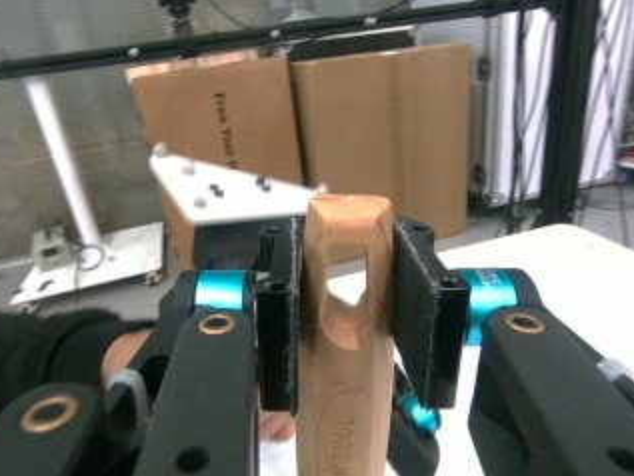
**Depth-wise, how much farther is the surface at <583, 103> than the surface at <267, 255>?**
106.0 centimetres

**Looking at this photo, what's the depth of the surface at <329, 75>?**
162.0 centimetres

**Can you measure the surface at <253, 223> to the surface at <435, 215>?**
186.6 centimetres

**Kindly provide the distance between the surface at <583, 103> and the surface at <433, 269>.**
143.3 centimetres

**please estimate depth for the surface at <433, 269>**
8.0 centimetres

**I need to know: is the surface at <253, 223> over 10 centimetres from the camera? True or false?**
True

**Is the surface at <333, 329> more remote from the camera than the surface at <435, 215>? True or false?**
False

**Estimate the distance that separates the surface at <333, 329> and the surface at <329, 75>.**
165.2 centimetres

